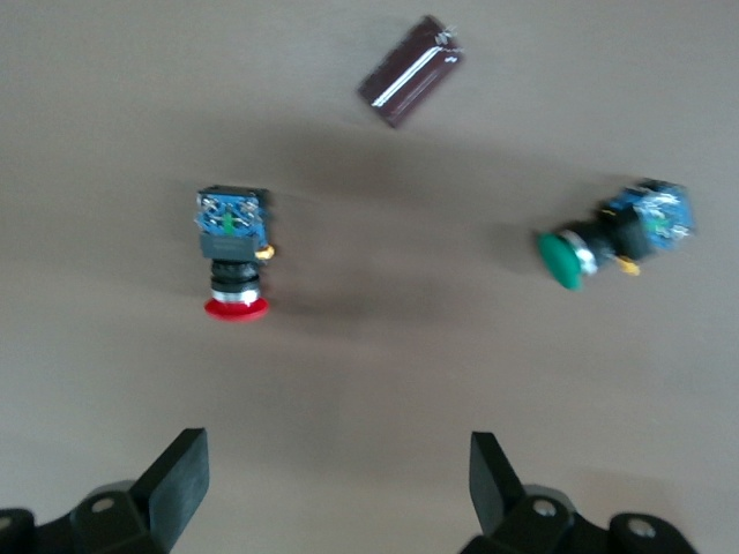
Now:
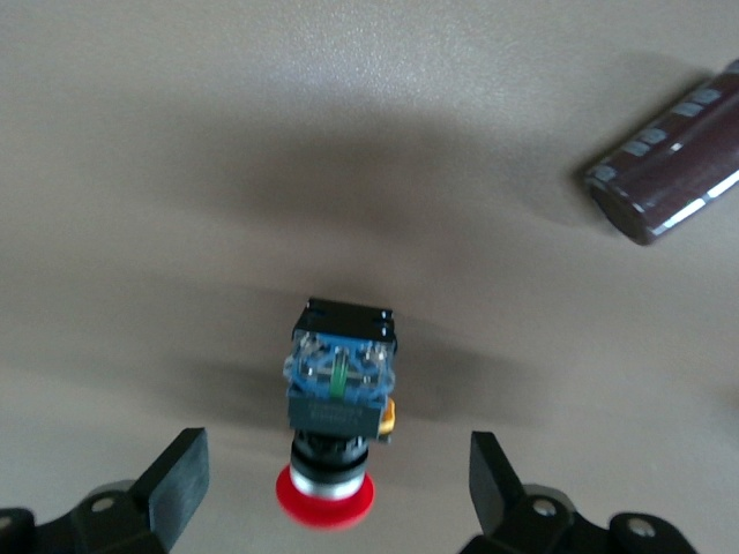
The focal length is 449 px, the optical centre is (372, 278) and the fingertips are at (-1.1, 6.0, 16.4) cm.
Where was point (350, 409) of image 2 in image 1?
[237, 241]
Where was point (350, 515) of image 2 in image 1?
[250, 313]
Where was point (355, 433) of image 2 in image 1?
[243, 258]
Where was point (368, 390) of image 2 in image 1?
[246, 229]
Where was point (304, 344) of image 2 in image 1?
[205, 202]
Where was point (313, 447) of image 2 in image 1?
[219, 269]
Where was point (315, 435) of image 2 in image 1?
[219, 261]
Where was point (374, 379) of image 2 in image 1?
[249, 221]
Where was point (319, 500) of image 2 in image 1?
[229, 304]
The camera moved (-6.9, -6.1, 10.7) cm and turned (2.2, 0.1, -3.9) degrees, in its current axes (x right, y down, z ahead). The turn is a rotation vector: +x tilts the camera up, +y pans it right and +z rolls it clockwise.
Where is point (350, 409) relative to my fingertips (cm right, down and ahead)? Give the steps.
In image 1: (237, 241)
Lens distortion: small
With the camera's turn undone = (237, 241) rotated by (-2.2, -0.1, 3.9) degrees = (239, 249)
Parallax in y = 249 − 409 = -160 px
Pixels from centre = 249 − 278 = -29 px
Depth = (focal length × move down − pixels from centre × move ahead) ÷ parallax = (449 × (-6.1) − (-29) × 10.7) ÷ (-160) = (-2738.9 − (-310.3)) ÷ (-160) = -2428.6 ÷ (-160) = 15.2 cm
Right of the camera = (x − centre x) × depth ÷ focal length = (350 − 372) × 15.2 ÷ 449 = -0.7 cm
Down from the camera = (y − centre y) × depth ÷ focal length = (409 − 278) × 15.2 ÷ 449 = 4.4 cm
Offset = (right, down, depth) − fingertips = (-0.7, 4.4, 15.2) − (-1.1, 6.0, 16.4) = (0.4, -1.6, -1.2) cm
Would the fingertips close on that exact spot? maybe
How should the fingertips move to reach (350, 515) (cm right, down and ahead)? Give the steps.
In image 1: (250, 313)
Lens distortion: small
With the camera's turn undone = (250, 313) rotated by (-2.2, -0.1, 3.9) degrees = (246, 322)
Parallax in y = 322 − 515 = -193 px
Pixels from centre = 322 − 278 = 44 px
Depth = (focal length × move down − pixels from centre × move ahead) ÷ parallax = (449 × (-6.1) − 44 × 10.7) ÷ (-193) = (-2738.9 − 470.8) ÷ (-193) = -3209.7 ÷ (-193) = 16.6 cm
Right of the camera = (x − centre x) × depth ÷ focal length = (350 − 372) × 16.6 ÷ 449 = -0.8 cm
Down from the camera = (y − centre y) × depth ÷ focal length = (515 − 278) × 16.6 ÷ 449 = 8.8 cm
Offset = (right, down, depth) − fingertips = (-0.8, 8.8, 16.6) − (-1.1, 6.0, 16.4) = (0.3, 2.8, 0.2) cm
Would the fingertips close on that exact spot? no
